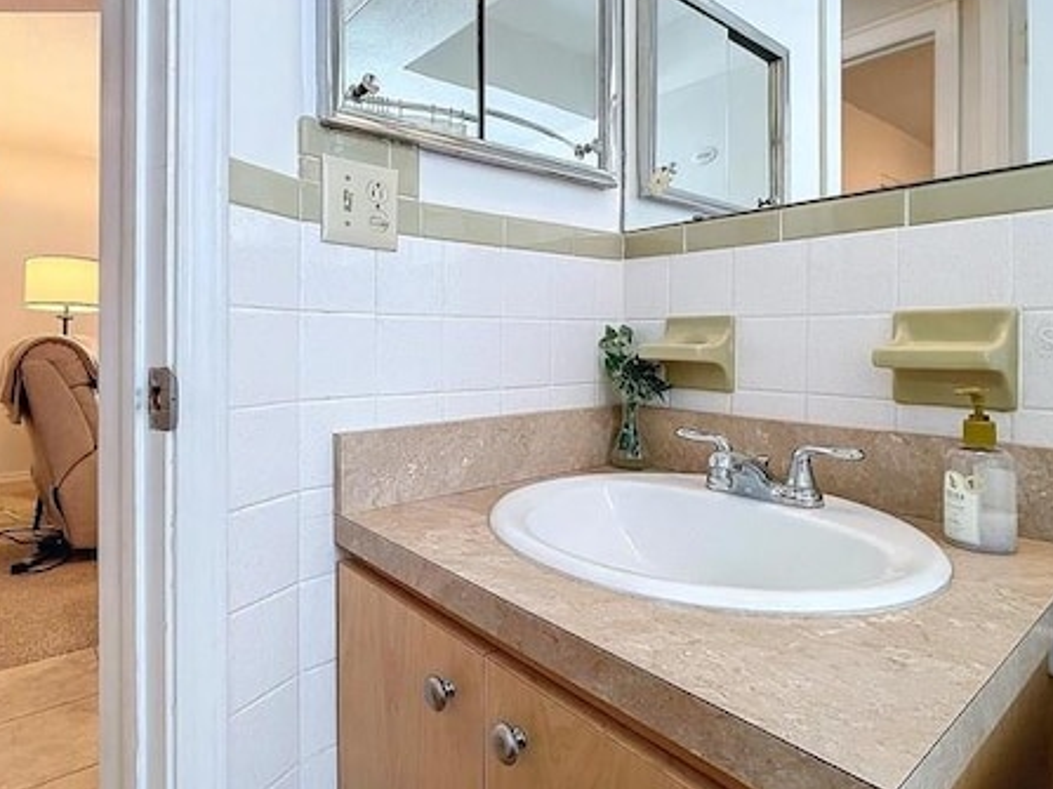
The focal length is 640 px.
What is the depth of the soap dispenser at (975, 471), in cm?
66.8
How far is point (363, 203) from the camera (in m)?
0.824
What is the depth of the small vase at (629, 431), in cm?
110.5
